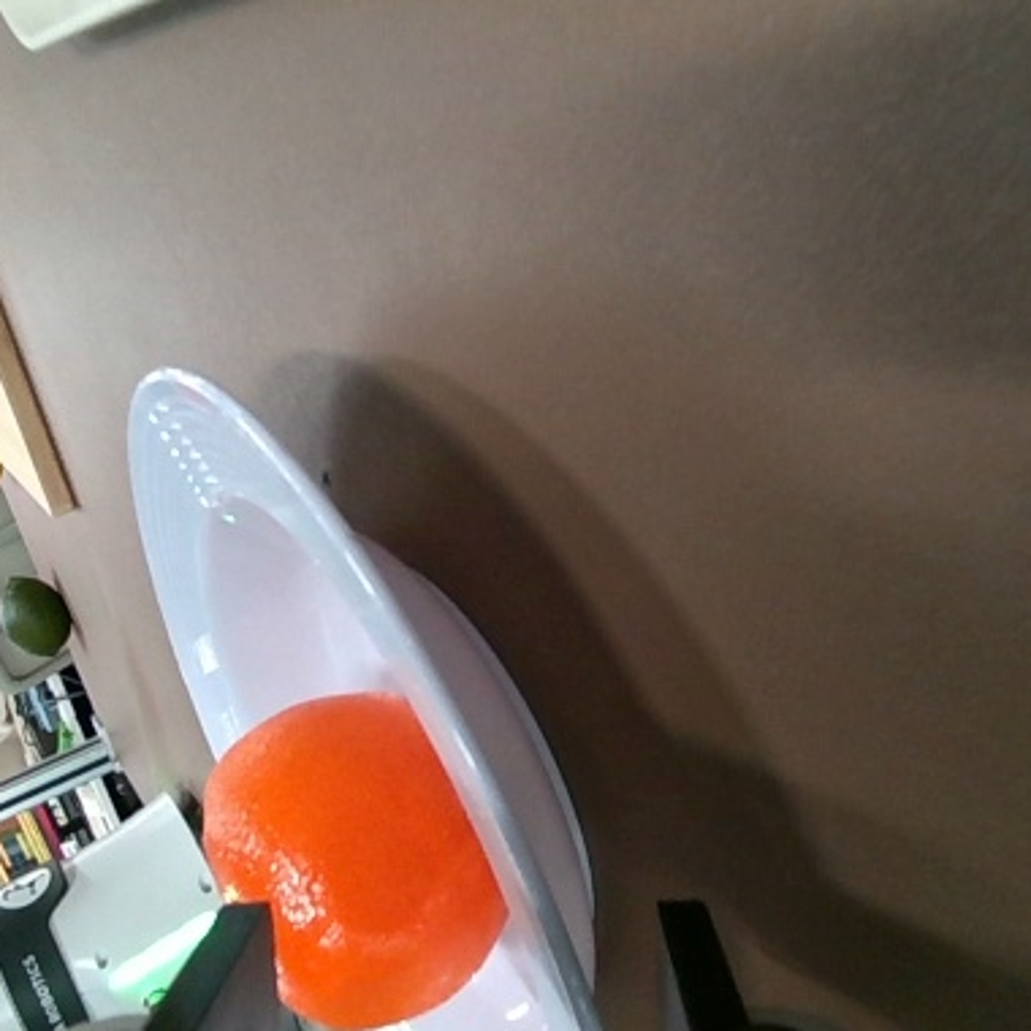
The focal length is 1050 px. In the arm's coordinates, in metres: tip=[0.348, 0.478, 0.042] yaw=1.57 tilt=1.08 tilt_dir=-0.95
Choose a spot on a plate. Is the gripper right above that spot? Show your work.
Plate: pixel (275, 598)
Spot straight below the gripper: (668, 824)
Offset right in the image ≈ -0.131 m
Offset up in the image ≈ -0.028 m, ignoring height (the point only appears above the landing spot because of the viewpoint)
Image right, in the arm's axes = (cos(yaw), sin(yaw)) = (cos(1.57), sin(1.57)) = (0.001, 1.000)
Image up, in the arm's axes = (-sin(yaw), cos(yaw)) = (-1.000, 0.001)
Move = offset right × image right + offset up × image up = -0.131 × (0.001, 1.000) + (-0.028) × (-1.000, 0.001) = (0.028, -0.131) m
Target = tip + move = (0.348, 0.478) + (0.028, -0.131) = (0.376, 0.347) m
Length of the move = √(0.028² + (-0.131)²) = 0.134 m
Lined up (within 0.02 m)? 0.134 ≥ 0.02, so no
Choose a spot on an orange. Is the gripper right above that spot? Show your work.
Orange: pixel (337, 823)
Spot straight below the gripper: (668, 824)
Offset right in the image ≈ -0.038 m
Offset up in the image ≈ -0.008 m
Image right, in the arm's axes = (cos(yaw), sin(yaw)) = (cos(1.57), sin(1.57)) = (0.001, 1.000)
Image up, in the arm's axes = (-sin(yaw), cos(yaw)) = (-1.000, 0.001)
Move = offset right × image right + offset up × image up = -0.038 × (0.001, 1.000) + (-0.008) × (-1.000, 0.001) = (0.008, -0.038) m
Target = tip + move = (0.348, 0.478) + (0.008, -0.038) = (0.356, 0.440) m
Length of the move = √(0.008² + (-0.038)²) = 0.039 m
Lined up (within 0.02 m)? 0.039 ≥ 0.02, so no
